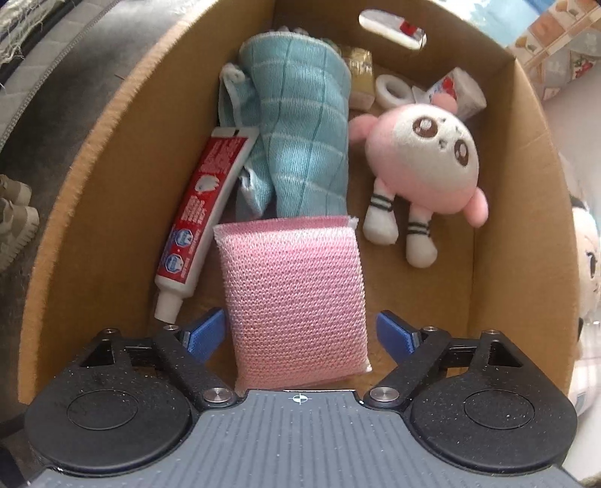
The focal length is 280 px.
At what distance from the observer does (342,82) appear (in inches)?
7.19

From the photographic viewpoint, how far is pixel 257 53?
0.534 feet

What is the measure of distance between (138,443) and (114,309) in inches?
3.58

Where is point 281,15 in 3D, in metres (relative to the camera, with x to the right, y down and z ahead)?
(-0.023, -0.251, 0.225)

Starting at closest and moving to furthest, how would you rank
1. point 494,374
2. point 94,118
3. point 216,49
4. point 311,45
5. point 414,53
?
point 494,374 → point 216,49 → point 311,45 → point 414,53 → point 94,118

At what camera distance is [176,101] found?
12.1cm

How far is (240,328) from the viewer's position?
0.143m

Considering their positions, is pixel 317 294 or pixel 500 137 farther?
pixel 500 137

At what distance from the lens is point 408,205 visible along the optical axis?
0.219 metres

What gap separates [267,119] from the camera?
0.574 ft

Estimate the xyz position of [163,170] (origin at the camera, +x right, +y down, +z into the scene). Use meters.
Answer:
(-0.076, -0.042, 0.136)

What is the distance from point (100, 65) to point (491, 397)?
107.3 centimetres

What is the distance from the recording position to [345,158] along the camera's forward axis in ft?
0.629

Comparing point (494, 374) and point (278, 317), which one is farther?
point (278, 317)

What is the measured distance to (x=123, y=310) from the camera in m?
0.122

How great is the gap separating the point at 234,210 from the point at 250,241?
51mm

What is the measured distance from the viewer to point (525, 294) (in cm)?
16.1

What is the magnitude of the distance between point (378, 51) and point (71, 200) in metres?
0.318

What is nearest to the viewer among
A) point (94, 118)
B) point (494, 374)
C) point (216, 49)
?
point (494, 374)

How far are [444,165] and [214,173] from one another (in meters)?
0.158

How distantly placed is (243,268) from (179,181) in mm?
73

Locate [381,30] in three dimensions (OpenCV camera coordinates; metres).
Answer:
(0.084, -0.231, 0.224)

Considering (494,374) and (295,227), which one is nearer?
(494,374)
